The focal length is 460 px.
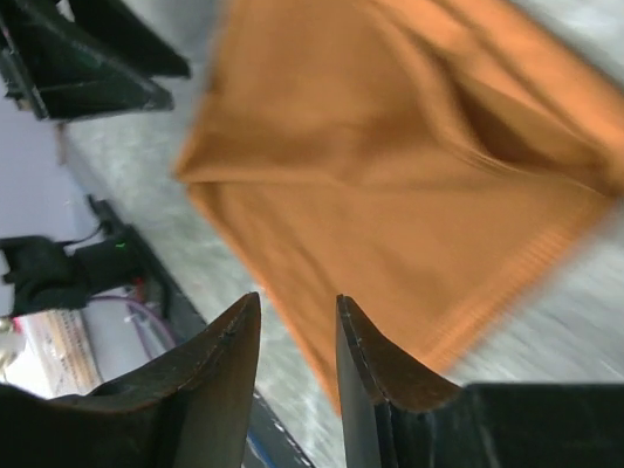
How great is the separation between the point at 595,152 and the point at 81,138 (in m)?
0.662

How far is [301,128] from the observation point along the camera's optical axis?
27.7cm

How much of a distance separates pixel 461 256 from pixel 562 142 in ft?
0.228

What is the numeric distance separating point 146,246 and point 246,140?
0.293 meters

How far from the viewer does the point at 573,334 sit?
186 millimetres

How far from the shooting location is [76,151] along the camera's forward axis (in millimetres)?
686

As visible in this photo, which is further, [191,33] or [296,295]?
[191,33]

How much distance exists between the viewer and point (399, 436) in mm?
46

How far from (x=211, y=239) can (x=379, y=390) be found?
0.359 m

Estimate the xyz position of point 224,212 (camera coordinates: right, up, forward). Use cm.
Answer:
(-7.0, 1.7, 36.8)

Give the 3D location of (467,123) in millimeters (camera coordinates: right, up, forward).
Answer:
(64, 46, 191)

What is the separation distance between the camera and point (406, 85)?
0.216 meters

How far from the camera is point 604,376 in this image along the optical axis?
17.9 cm

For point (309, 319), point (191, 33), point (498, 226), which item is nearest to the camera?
point (498, 226)

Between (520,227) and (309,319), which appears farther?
(309,319)

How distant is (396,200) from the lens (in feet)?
0.787

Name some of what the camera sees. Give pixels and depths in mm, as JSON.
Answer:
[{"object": "cloth", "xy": [397, 146], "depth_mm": 228}]

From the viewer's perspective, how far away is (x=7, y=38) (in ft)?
0.871
